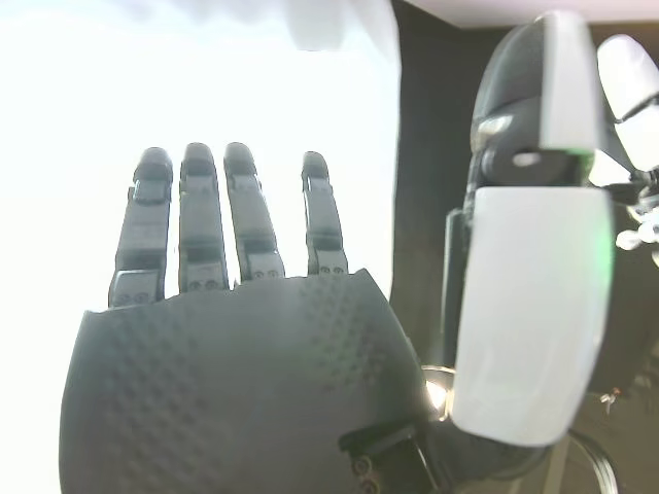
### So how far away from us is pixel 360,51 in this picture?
19.1 inches

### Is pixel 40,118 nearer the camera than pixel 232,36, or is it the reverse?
pixel 40,118

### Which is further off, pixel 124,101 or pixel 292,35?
pixel 292,35

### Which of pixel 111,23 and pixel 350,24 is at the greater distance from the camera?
pixel 350,24

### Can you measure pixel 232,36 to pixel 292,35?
3.5 inches

